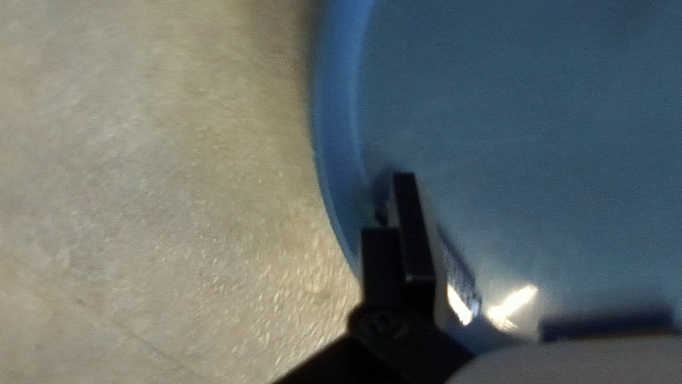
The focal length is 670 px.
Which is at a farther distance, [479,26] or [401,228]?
[479,26]

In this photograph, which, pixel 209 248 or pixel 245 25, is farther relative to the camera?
pixel 209 248

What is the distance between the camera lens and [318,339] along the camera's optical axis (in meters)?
0.251

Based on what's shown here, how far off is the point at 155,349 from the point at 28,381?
0.051m

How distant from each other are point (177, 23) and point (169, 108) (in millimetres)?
28

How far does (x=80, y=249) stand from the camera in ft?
0.780

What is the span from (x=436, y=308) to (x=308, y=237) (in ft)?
0.411

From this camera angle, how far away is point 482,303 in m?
0.242

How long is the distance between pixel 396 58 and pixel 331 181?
0.045 metres

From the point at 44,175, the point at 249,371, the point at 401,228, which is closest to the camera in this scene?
the point at 401,228

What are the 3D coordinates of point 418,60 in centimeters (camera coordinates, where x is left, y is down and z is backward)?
(-2.5, -4.2, -21.3)

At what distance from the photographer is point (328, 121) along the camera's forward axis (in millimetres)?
211

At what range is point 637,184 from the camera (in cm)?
22.8

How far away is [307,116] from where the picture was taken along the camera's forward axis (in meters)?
0.222

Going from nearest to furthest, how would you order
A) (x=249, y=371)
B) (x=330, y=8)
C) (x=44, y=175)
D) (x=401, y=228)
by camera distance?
(x=401, y=228)
(x=330, y=8)
(x=44, y=175)
(x=249, y=371)

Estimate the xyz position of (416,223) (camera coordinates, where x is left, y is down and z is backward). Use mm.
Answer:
(-14, 6, -125)

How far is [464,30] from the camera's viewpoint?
0.210 metres

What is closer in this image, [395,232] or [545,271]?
[395,232]

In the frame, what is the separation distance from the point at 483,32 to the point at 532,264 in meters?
0.084

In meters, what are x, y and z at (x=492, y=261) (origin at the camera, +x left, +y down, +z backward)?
(-0.054, 0.025, -0.237)

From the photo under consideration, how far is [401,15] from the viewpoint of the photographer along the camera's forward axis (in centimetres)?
20.7

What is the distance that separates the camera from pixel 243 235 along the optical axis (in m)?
0.236

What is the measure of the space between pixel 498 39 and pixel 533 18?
0.50 inches
